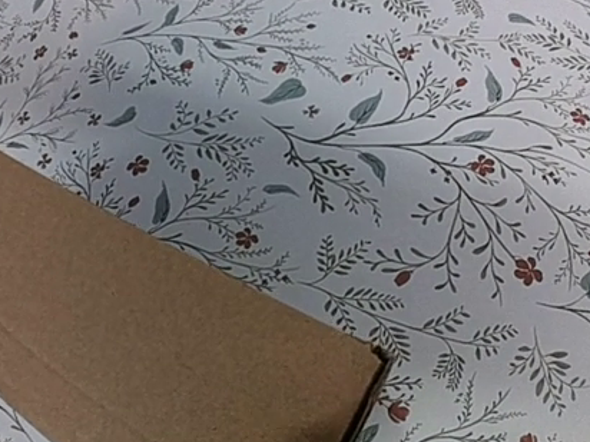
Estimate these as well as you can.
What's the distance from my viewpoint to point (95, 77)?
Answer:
Approximately 0.390 metres.
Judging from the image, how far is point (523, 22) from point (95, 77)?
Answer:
Approximately 0.364 metres.
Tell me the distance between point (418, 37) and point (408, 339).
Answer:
Approximately 0.225 metres.
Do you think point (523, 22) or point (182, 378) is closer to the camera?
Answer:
Point (182, 378).
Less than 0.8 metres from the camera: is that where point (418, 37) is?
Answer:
Yes.
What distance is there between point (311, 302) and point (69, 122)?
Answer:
Approximately 0.254 metres.
